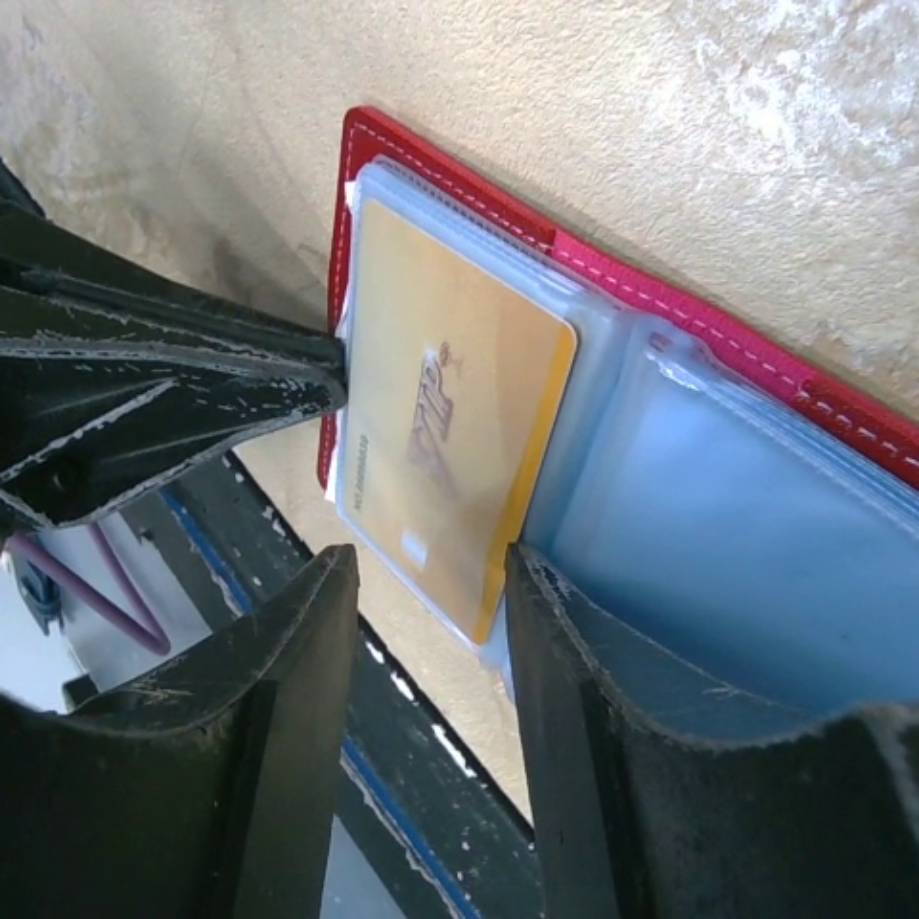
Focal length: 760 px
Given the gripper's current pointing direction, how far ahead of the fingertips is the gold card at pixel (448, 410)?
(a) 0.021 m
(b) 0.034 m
(a)
